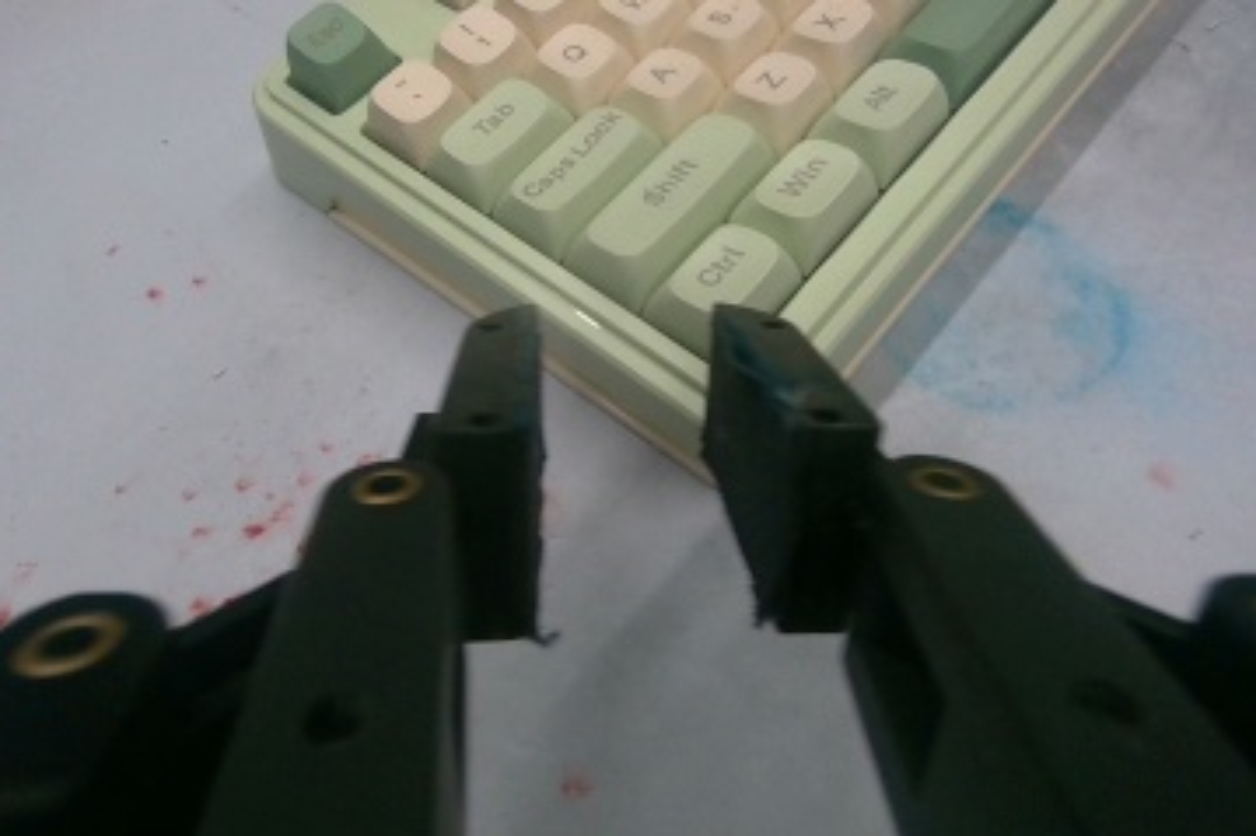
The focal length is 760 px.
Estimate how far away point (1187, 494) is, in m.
0.124
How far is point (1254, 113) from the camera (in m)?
0.154
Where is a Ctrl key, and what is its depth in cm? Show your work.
Pixel: (739, 271)
Opposite edges: (677, 338), (774, 242)
Size in the image = √((774 − 677)² + (338 − 242)²) = 136 px
Physical size ≈ 2.2 cm
Distance = focal length × physical size ÷ size in the image = 760 × 2.2 ÷ 136 = 12.3 cm
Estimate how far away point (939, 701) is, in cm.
6.9
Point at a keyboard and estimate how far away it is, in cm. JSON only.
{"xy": [617, 162], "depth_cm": 14.0}
